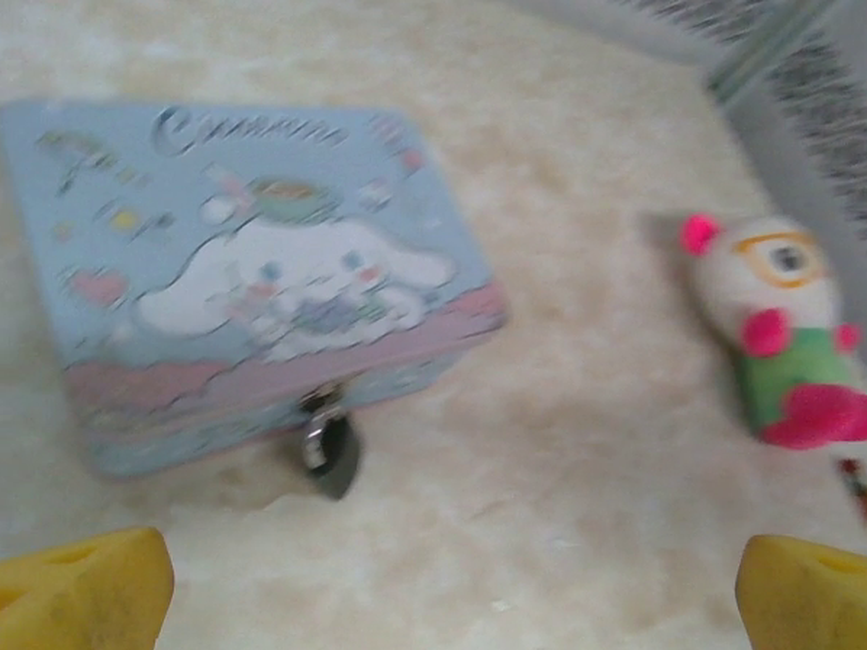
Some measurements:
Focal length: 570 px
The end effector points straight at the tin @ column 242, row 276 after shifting 78 millimeters to the left and 6 millimeters up.
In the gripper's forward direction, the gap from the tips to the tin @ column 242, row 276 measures 130 millimeters.
